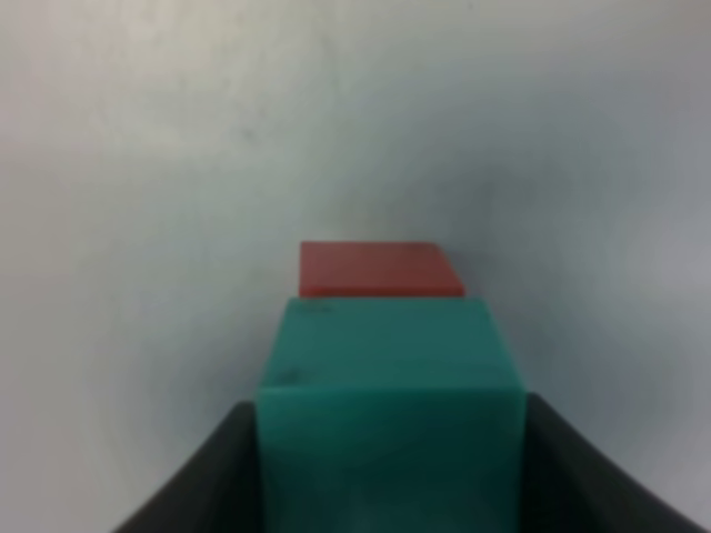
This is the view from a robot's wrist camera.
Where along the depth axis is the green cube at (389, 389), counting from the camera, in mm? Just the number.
114
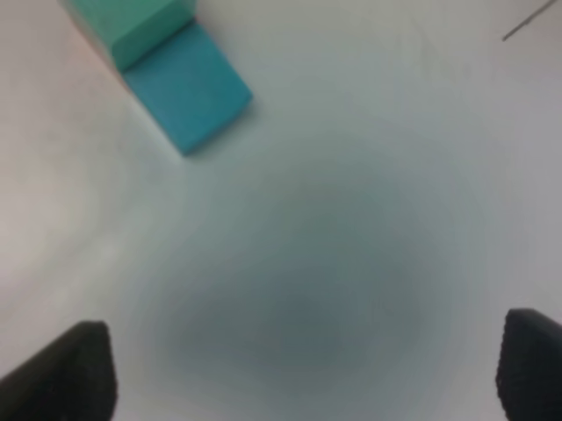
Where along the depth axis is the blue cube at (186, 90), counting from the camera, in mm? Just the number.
247
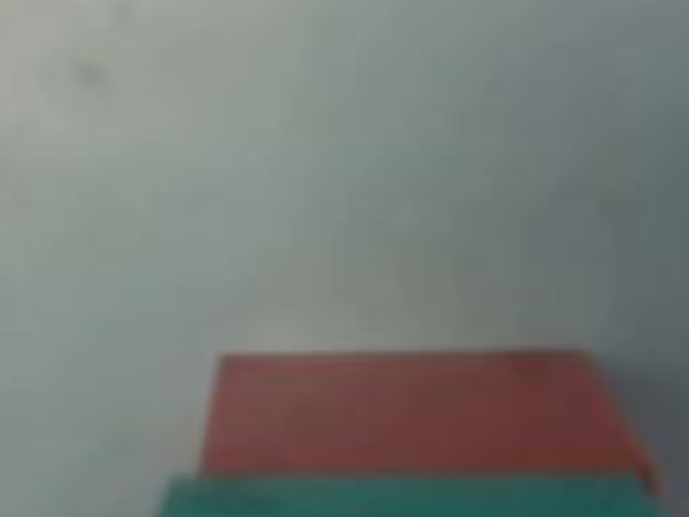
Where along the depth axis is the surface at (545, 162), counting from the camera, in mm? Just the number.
170
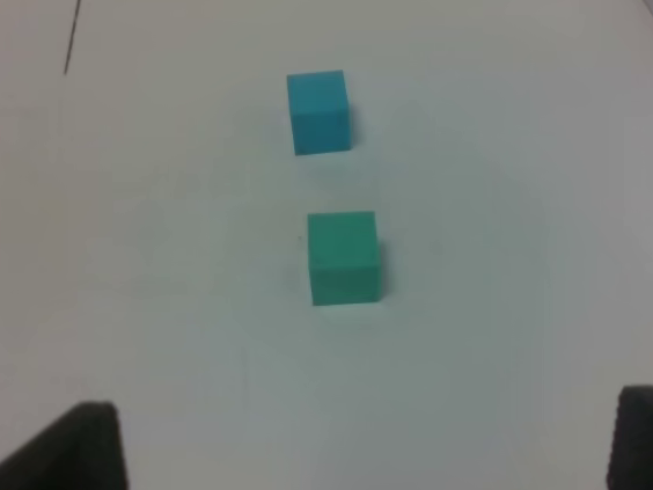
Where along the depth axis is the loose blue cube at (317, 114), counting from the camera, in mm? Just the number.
481
